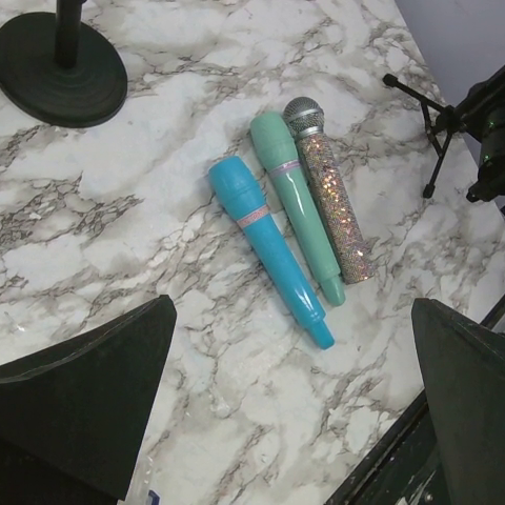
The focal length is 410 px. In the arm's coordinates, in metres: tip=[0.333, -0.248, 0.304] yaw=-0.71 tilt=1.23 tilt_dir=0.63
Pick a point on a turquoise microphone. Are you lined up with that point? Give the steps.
Turquoise microphone: at (239, 192)
Where the gripper would land, going straight down: (139, 352)
Offset right in the picture ~ 0.069 m
Offset up in the picture ~ 0.159 m
Picture right, in the arm's axes = (cos(yaw), sin(yaw)) = (cos(-0.71), sin(-0.71)) = (0.758, -0.652)
Picture up, in the arm's axes = (-sin(yaw), cos(yaw)) = (0.652, 0.758)
Move = offset right * picture right + offset up * picture up = 0.069 * (0.758, -0.652) + 0.159 * (0.652, 0.758) = (0.156, 0.076) m
New position = tip + move = (0.333, -0.248) + (0.156, 0.076) = (0.489, -0.172) m
Distance to move = sqrt(0.156**2 + 0.076**2) = 0.174 m
Lined up (within 0.02 m)? 0.174 >= 0.02, so no
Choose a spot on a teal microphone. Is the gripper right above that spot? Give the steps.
Teal microphone: at (271, 137)
Where the gripper would land, going straight down: (139, 352)
Offset right in the picture ~ 0.103 m
Offset up in the picture ~ 0.234 m
Picture right, in the arm's axes = (cos(yaw), sin(yaw)) = (cos(-0.71), sin(-0.71)) = (0.758, -0.652)
Picture up, in the arm's axes = (-sin(yaw), cos(yaw)) = (0.652, 0.758)
Move = offset right * picture right + offset up * picture up = 0.103 * (0.758, -0.652) + 0.234 * (0.652, 0.758) = (0.231, 0.110) m
New position = tip + move = (0.333, -0.248) + (0.231, 0.110) = (0.564, -0.138) m
Distance to move = sqrt(0.231**2 + 0.110**2) = 0.256 m
Lined up (within 0.02 m)? 0.256 >= 0.02, so no
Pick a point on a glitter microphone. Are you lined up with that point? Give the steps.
Glitter microphone: at (304, 116)
Where the gripper would land, going straight down: (139, 352)
Offset right in the picture ~ 0.140 m
Offset up in the picture ~ 0.271 m
Picture right, in the arm's axes = (cos(yaw), sin(yaw)) = (cos(-0.71), sin(-0.71)) = (0.758, -0.652)
Picture up, in the arm's axes = (-sin(yaw), cos(yaw)) = (0.652, 0.758)
Move = offset right * picture right + offset up * picture up = 0.140 * (0.758, -0.652) + 0.271 * (0.652, 0.758) = (0.283, 0.114) m
New position = tip + move = (0.333, -0.248) + (0.283, 0.114) = (0.616, -0.134) m
Distance to move = sqrt(0.283**2 + 0.114**2) = 0.305 m
Lined up (within 0.02 m)? 0.305 >= 0.02, so no
